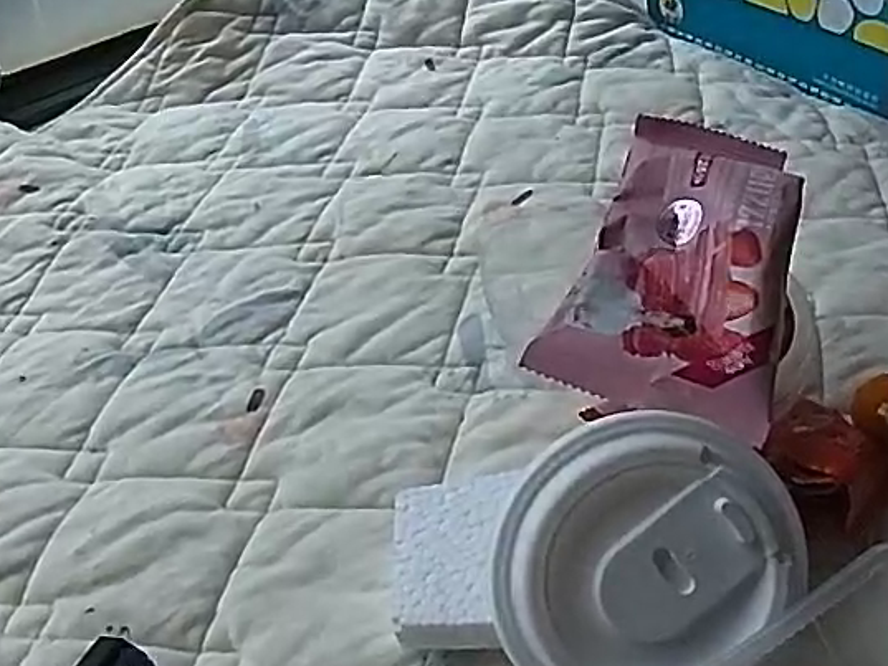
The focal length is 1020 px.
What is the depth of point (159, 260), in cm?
48.6
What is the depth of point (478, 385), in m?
0.41
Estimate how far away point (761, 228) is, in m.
0.34
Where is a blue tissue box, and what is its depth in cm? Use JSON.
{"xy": [865, 9], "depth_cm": 54.2}
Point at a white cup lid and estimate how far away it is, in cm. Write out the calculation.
Pixel: (654, 537)
Edge pixels: (543, 458), (724, 655)
Span in the image = sqrt((724 - 543)**2 + (655 - 458)**2) = 268 px
True span ~ 7.7 cm
Depth = focal length * true span / span in the image = 1020 * 7.7 / 268 = 29.3 cm
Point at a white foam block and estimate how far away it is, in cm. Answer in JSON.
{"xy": [444, 531], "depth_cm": 32.0}
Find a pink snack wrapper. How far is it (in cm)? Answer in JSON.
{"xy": [672, 314], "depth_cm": 33.4}
